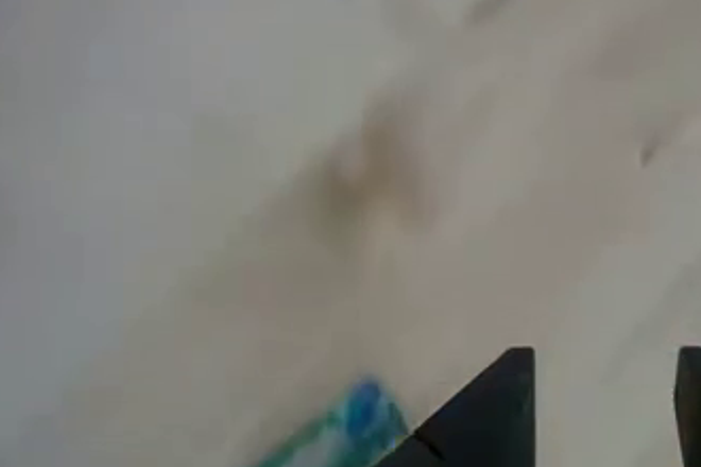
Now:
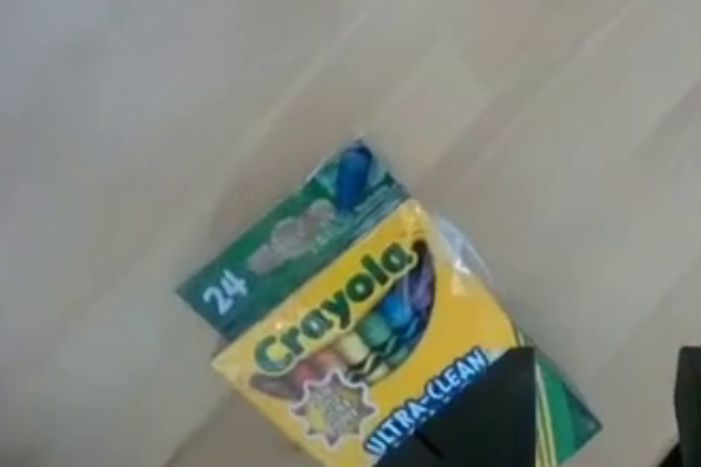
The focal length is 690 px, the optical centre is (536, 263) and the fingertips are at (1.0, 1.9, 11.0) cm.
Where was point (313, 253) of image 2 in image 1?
out of view
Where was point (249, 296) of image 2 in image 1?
out of view
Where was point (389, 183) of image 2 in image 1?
[391, 410]
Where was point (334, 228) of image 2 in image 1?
[345, 449]
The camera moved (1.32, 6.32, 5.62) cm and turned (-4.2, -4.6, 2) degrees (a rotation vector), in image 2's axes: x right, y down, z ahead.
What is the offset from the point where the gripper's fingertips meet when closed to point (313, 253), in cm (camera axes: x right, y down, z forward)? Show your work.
Same point in image 1: out of view, so can't triangulate
Depth by eye ~ 20.4 cm
Right of the camera = (x - centre x) * depth / focal length = (313 - 536) * 20.4 / 690 = -6.6 cm
Down from the camera = (y - centre y) * depth / focal length = (253 - 263) * 20.4 / 690 = -0.3 cm
From the fingertips = (right, down, depth) - fingertips = (-6.6, -0.3, 20.4) - (1.0, 1.9, 11.0) = (-7.6, -2.2, 9.4) cm
Would the fingertips close on that exact spot? no
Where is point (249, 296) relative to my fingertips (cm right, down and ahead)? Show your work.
Same point in image 1: out of view, so can't triangulate
Depth by eye ~ 20.6 cm
Right of the camera = (x - centre x) * depth / focal length = (249 - 536) * 20.6 / 690 = -8.6 cm
Down from the camera = (y - centre y) * depth / focal length = (296 - 263) * 20.6 / 690 = 1.0 cm
From the fingertips = (right, down, depth) - fingertips = (-8.6, 1.0, 20.6) - (1.0, 1.9, 11.0) = (-9.6, -0.9, 9.6) cm
Would the fingertips close on that exact spot? no
